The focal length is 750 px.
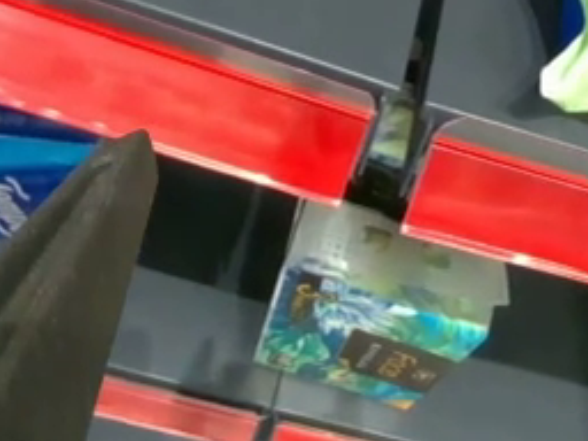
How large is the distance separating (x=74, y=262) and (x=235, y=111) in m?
0.170

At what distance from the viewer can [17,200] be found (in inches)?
23.62

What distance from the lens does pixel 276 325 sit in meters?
0.557

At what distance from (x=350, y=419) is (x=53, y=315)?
575mm

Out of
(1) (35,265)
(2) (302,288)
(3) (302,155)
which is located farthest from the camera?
(2) (302,288)

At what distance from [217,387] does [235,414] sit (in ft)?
0.089

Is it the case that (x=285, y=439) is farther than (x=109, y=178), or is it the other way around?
(x=285, y=439)

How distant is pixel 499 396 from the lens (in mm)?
659

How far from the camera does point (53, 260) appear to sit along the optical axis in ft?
0.308

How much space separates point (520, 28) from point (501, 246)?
0.285 ft

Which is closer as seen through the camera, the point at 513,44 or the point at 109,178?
the point at 109,178

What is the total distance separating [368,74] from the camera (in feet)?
0.840

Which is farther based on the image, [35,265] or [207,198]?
[207,198]

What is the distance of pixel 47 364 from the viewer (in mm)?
89

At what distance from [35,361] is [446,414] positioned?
0.605 m

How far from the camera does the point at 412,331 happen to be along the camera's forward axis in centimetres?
50.5

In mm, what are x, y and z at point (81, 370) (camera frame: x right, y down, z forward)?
(-26, 19, 99)

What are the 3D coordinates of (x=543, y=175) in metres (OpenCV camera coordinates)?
(0.092, -0.016, 0.265)

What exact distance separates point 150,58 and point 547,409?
1.770 ft

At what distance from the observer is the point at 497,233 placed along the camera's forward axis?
28.0cm

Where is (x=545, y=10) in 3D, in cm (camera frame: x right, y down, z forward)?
(10.3, -8.6, 29.3)

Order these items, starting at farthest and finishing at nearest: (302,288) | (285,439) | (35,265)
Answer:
(285,439) > (302,288) > (35,265)

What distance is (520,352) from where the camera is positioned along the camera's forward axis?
2.226ft
